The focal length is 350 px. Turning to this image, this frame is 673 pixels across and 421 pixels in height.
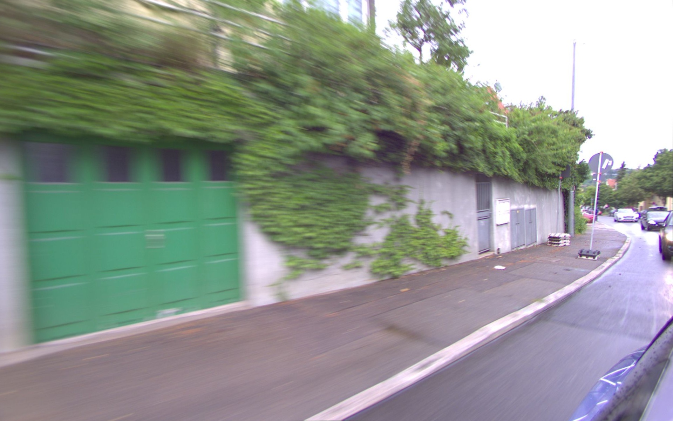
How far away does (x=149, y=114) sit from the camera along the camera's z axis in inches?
152

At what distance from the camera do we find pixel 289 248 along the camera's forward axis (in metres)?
5.19

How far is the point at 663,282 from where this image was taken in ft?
22.6

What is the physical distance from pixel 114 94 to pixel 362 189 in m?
3.75

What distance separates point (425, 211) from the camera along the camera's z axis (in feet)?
24.4

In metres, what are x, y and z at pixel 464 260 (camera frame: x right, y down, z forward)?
(3.29, 1.27, 8.62)

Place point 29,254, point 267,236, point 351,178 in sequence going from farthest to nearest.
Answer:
point 351,178, point 267,236, point 29,254

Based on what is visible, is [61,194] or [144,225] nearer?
[61,194]

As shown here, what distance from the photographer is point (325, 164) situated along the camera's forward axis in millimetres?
5593

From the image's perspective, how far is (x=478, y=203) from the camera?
33.7 ft

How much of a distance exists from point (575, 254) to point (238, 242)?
32.9 ft

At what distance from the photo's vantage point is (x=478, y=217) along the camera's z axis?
933 centimetres

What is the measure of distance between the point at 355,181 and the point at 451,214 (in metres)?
3.33

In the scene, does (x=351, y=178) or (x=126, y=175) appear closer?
(x=126, y=175)

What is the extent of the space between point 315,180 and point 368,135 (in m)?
1.05

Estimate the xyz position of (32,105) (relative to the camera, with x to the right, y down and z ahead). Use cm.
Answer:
(-280, -90, 325)

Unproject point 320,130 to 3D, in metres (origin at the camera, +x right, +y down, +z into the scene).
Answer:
(-0.18, -1.14, 5.41)

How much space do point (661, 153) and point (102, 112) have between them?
2950 inches

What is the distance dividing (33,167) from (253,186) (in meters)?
2.45

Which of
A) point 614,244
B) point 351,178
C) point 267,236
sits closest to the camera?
point 267,236

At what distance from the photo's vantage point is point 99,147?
154 inches

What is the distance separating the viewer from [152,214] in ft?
14.0

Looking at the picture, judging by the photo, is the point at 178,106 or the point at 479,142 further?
the point at 479,142
